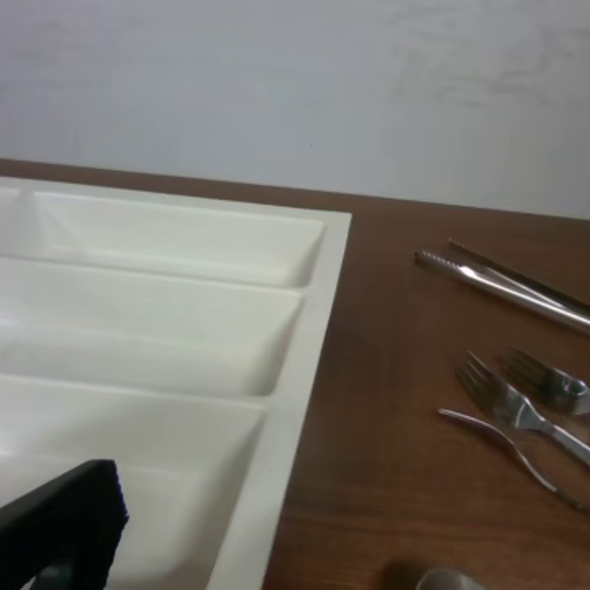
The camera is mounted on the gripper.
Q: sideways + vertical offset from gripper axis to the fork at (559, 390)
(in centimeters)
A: To center the fork at (559, 390) on the tool axis, the gripper moves 12.1 centimeters right and 12.9 centimeters down.
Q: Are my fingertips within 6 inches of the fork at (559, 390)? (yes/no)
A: No.
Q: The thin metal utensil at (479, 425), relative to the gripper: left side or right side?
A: Right, judging by the image.
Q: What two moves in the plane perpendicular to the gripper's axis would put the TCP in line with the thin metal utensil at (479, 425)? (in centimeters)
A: The sideways and vertical offset from the gripper's axis to the thin metal utensil at (479, 425) is 6.5 centimeters right and 13.6 centimeters down.
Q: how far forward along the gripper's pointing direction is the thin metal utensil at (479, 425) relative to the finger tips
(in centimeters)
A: Around 18.9 centimeters forward.
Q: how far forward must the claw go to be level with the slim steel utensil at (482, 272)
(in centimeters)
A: The slim steel utensil at (482, 272) is 36.4 centimeters ahead.
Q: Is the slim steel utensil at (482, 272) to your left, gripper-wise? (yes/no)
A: No.
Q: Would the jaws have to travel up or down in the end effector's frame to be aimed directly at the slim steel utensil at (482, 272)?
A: To aim directly at the slim steel utensil at (482, 272), the end effector must shift, in its own frame, down.
